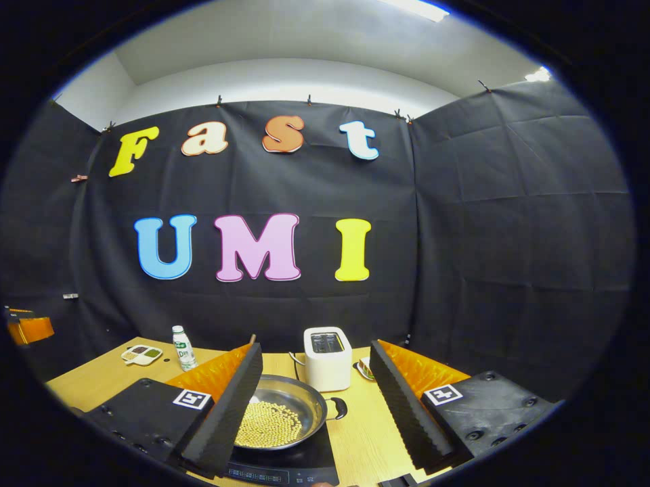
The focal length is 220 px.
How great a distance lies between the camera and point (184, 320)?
0.821 meters

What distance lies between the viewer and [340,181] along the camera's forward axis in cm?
103.8

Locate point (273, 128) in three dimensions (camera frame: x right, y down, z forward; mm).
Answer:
(-263, -694, 979)

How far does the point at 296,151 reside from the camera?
1.002 meters

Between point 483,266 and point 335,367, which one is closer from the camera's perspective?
point 335,367

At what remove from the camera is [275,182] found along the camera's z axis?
3.174 feet

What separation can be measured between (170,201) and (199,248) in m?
0.303

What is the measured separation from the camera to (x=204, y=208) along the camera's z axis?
87.7cm

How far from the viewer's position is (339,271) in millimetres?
1005

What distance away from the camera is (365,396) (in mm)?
472

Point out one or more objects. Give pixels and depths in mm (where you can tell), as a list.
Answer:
- white toaster (326,358): 497 mm
- pot (278,413)
- black induction cooktop (285,467)

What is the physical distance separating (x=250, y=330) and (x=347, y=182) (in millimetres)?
932

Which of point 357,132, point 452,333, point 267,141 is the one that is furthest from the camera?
point 357,132

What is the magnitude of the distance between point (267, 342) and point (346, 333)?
390 millimetres

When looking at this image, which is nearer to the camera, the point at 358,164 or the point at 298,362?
the point at 298,362

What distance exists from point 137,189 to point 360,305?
1.311 meters

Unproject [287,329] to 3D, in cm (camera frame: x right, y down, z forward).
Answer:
(-17.2, 45.7, 93.6)

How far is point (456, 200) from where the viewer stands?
35.33 inches
